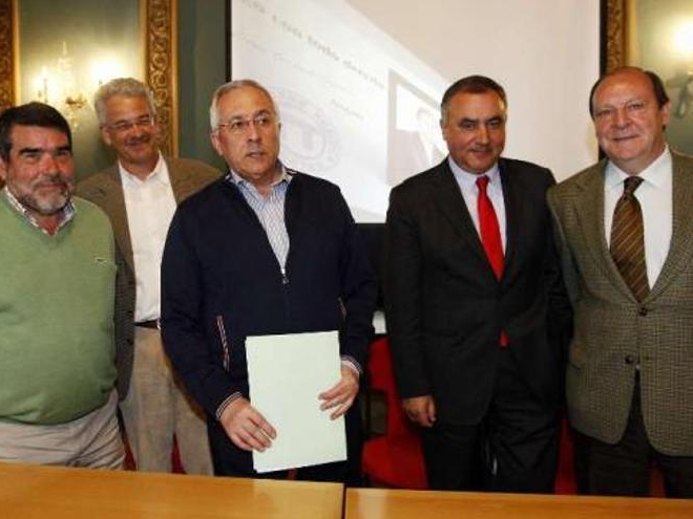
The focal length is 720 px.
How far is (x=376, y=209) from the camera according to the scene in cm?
407

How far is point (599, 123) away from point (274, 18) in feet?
8.38

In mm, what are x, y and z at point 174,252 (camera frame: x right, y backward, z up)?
(-441, -1848, 19)

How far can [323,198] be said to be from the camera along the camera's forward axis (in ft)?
6.43

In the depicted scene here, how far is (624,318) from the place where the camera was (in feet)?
6.21

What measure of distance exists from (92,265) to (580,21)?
3031mm

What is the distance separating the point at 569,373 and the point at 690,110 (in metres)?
2.50

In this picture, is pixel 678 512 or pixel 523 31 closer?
pixel 678 512

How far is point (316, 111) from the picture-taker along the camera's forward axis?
4077 mm

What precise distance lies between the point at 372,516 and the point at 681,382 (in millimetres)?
980

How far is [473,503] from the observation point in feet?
4.59

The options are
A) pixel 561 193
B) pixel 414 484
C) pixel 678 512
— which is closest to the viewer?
pixel 678 512

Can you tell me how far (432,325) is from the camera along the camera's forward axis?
220cm

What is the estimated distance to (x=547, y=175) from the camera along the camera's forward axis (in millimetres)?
2262

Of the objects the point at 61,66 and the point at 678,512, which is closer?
the point at 678,512

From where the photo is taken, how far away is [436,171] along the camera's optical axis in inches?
88.6

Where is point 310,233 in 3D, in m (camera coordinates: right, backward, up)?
(-0.09, -1.88, 0.07)

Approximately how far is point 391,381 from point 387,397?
185mm

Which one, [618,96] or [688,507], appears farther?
[618,96]

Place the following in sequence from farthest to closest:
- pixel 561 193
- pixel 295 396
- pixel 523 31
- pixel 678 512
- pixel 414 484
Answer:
pixel 523 31 → pixel 414 484 → pixel 561 193 → pixel 295 396 → pixel 678 512

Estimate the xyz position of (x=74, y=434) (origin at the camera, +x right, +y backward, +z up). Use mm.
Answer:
(-716, -1889, -461)

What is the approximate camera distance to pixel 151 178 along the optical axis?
2.59 m

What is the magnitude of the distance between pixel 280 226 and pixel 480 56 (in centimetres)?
250
